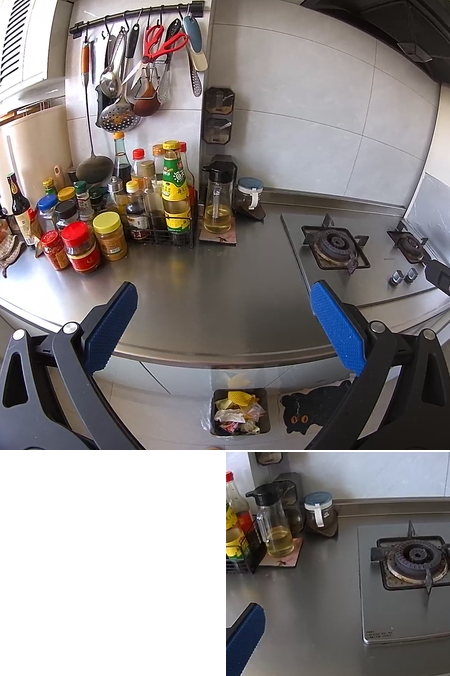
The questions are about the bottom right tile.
Which of these two is further from the camera: the surface at x=366, y=636, the surface at x=401, y=463? Answer in JSON.
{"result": "surface at x=401, y=463"}
Let me know the depth of the stove near x=416, y=559. (Unit: mm) Answer in JSON.
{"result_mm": 546}
If I'm looking through this camera, how far away is the surface at x=250, y=493, in mm? Answer in JSON.
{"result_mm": 521}
the surface at x=321, y=647 vs the surface at x=420, y=532, which is further away
Answer in JSON.
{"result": "surface at x=420, y=532"}
Given 200 millimeters, is the surface at x=349, y=653 nearer the camera than that? Answer in JSON.
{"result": false}
Compute the depth of the surface at x=257, y=570 in camera coordinates. (Unit: mm) Answer in JSON.
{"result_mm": 612}
